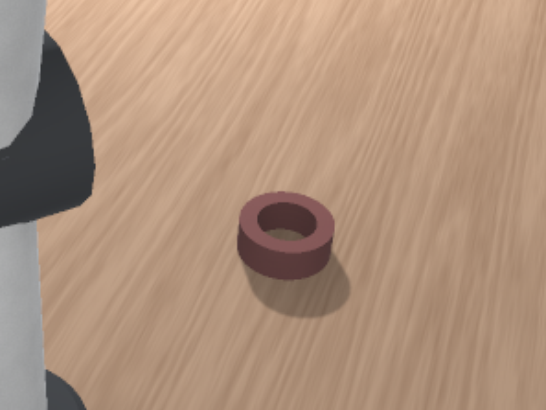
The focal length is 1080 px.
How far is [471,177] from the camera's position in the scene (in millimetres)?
651

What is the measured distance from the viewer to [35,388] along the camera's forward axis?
400mm

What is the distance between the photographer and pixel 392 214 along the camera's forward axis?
2.020 feet

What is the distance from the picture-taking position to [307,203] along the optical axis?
586 mm

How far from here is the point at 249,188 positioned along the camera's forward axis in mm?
622

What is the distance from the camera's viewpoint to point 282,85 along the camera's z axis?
2.338 ft

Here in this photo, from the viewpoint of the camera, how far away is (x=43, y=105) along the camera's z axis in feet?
1.057
